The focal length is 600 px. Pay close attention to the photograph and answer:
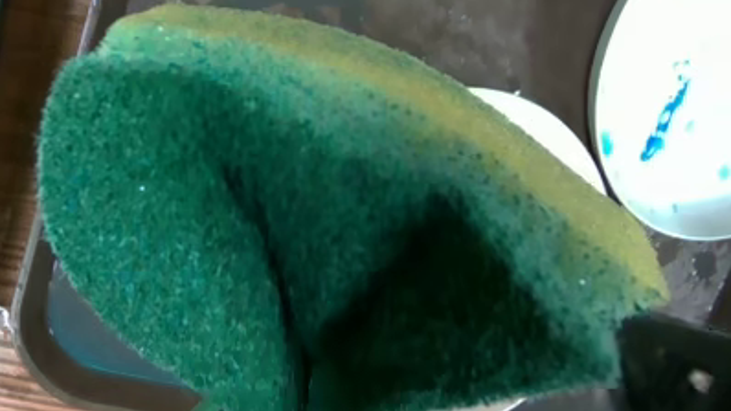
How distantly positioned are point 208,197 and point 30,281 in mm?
233

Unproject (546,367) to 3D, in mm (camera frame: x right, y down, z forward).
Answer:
(19, 17, 66)

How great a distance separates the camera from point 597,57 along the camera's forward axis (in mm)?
316

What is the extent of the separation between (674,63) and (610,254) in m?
0.306

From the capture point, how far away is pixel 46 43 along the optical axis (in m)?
0.238

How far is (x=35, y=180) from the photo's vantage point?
0.250 metres

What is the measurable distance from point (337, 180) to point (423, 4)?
0.795 ft

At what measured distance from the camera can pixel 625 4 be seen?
300mm

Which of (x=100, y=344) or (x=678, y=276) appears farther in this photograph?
(x=678, y=276)

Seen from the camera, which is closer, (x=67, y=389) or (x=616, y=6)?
(x=67, y=389)

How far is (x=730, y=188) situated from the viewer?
1.201 ft

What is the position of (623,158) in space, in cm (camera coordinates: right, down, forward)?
(13.9, -2.6, 34.0)

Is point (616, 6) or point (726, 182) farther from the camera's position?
point (726, 182)

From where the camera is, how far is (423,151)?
6.7 cm

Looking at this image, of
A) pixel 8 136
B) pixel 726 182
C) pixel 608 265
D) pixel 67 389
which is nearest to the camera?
pixel 608 265

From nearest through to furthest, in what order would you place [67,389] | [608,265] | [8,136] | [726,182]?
1. [608,265]
2. [8,136]
3. [67,389]
4. [726,182]

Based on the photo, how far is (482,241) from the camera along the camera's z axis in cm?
6.7

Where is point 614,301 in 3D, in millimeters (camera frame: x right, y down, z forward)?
(25, 10, 64)

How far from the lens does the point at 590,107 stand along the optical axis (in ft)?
1.070

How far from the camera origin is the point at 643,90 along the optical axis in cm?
32.8

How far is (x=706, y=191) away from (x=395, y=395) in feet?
1.147

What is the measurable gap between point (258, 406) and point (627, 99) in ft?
1.010

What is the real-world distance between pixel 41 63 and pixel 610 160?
289 millimetres
